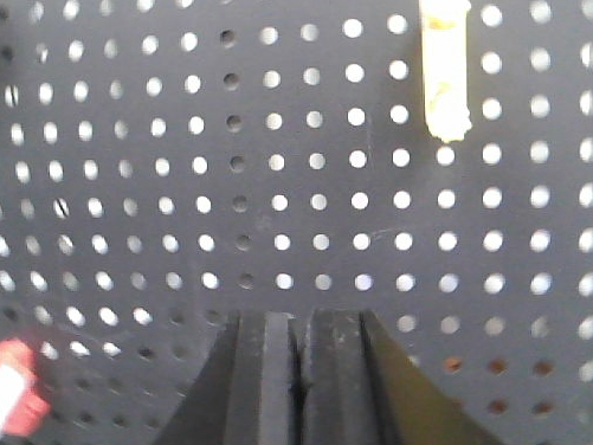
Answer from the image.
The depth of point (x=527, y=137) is 0.20 metres.
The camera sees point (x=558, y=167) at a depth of 0.20 metres.
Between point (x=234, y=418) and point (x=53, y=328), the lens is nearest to point (x=234, y=418).
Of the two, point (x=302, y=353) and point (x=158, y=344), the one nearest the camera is point (x=302, y=353).
